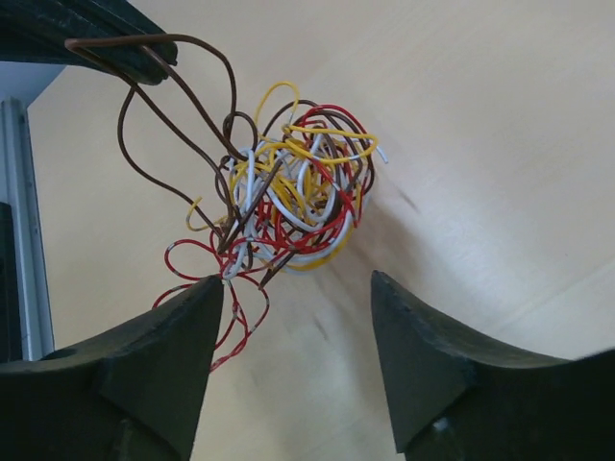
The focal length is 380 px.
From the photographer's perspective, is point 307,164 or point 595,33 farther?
point 595,33

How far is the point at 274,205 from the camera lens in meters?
0.156

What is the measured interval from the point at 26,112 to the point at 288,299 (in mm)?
497

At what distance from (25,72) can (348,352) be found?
0.575 metres

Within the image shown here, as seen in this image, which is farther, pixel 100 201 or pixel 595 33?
pixel 100 201

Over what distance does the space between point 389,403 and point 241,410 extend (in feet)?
0.389

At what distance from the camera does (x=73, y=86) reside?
442mm

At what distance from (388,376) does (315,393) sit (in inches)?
3.35

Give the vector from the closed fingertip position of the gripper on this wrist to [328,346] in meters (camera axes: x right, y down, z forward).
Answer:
(0.015, 0.041, 0.052)

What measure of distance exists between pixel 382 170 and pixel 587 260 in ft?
0.352

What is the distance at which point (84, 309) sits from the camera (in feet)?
0.998

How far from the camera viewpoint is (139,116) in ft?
1.164

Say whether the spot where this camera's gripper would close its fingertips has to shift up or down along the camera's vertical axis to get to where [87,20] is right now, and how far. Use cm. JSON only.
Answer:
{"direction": "up", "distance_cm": 7.9}

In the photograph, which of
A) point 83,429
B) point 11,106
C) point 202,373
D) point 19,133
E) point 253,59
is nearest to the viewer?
point 83,429

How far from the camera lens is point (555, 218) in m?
0.170

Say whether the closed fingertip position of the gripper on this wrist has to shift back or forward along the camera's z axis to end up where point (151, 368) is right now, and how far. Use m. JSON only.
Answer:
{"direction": "back", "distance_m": 0.065}

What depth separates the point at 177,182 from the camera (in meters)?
0.299

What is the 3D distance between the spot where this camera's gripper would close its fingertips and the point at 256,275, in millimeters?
92

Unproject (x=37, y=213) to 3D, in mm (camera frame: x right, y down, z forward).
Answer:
(-282, -20, 390)

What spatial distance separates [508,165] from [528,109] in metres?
0.032

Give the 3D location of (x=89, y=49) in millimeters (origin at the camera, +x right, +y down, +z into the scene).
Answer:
(-65, -54, 111)

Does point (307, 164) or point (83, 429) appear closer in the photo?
point (83, 429)

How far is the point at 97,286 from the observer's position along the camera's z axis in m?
0.306

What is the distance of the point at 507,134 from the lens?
0.192 metres

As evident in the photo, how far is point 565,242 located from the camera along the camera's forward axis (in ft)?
0.542

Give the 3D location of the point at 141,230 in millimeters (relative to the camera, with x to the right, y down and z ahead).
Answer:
(-134, -2, 301)

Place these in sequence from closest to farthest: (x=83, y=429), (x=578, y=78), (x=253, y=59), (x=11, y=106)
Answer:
(x=83, y=429), (x=578, y=78), (x=253, y=59), (x=11, y=106)
